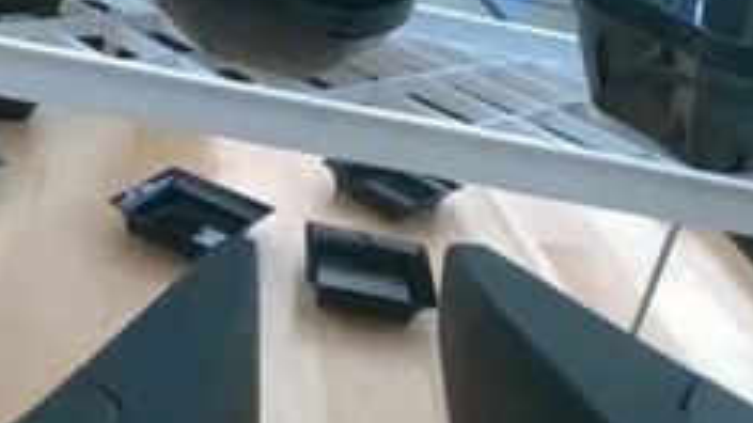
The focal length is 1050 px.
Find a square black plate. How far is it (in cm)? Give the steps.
Location: (181, 209)
Endpoints: (125, 189), (235, 233)
Size in the image = sqrt((235 - 125)**2 + (233 - 189)**2) = 118 px
Physical size ~ 5.8 cm
Depth = focal length * physical size / size in the image = 1050 * 5.8 / 118 = 51.6 cm
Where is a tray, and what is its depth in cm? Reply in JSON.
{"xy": [366, 270], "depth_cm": 49.7}
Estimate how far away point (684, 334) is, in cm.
51.9
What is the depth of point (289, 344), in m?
0.441
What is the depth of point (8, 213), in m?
0.490
